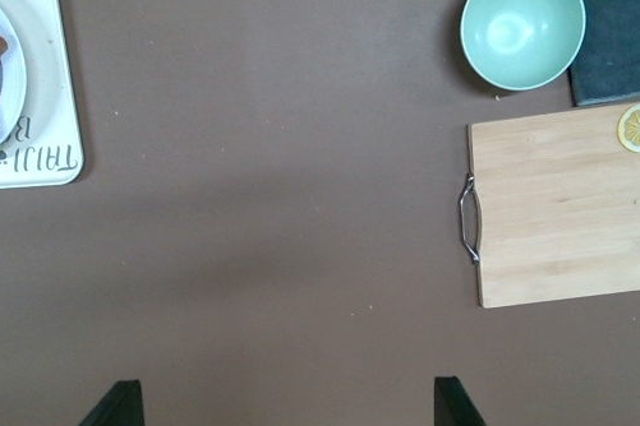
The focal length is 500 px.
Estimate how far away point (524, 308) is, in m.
0.636
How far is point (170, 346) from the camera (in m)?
0.651
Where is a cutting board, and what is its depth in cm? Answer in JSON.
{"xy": [574, 207], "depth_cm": 60.2}
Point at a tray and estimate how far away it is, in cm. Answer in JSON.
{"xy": [41, 153], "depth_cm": 60.3}
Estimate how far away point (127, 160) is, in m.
0.604
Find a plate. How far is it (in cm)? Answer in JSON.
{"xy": [9, 66], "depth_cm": 58.1}
